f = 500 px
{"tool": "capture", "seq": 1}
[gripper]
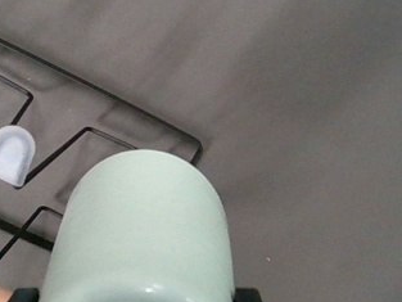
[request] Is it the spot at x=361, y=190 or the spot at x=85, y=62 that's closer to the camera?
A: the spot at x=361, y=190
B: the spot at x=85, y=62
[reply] B: the spot at x=85, y=62
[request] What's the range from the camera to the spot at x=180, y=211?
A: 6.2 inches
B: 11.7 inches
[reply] A: 6.2 inches
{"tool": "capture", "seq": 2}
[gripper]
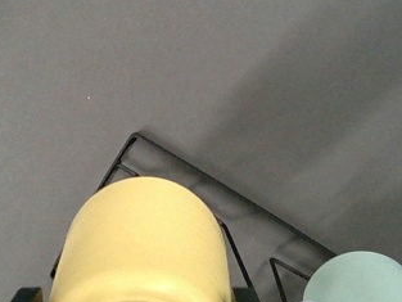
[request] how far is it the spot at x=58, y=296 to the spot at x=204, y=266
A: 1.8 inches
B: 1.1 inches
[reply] A: 1.8 inches
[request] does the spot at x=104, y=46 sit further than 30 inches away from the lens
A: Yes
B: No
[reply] B: No
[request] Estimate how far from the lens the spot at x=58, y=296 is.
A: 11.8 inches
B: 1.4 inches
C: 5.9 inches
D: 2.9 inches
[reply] C: 5.9 inches
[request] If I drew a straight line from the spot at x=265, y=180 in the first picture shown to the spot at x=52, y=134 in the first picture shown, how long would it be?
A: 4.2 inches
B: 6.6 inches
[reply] B: 6.6 inches
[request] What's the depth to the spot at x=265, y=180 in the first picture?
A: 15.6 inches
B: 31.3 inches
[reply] A: 15.6 inches
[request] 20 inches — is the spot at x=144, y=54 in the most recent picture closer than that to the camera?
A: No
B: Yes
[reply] B: Yes
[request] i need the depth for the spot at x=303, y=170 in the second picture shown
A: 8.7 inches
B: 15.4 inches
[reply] B: 15.4 inches
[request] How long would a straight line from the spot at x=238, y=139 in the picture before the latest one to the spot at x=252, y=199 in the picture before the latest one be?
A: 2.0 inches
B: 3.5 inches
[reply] A: 2.0 inches
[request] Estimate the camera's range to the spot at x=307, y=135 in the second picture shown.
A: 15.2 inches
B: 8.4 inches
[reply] A: 15.2 inches
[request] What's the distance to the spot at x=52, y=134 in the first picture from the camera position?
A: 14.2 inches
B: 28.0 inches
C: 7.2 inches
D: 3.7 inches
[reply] A: 14.2 inches
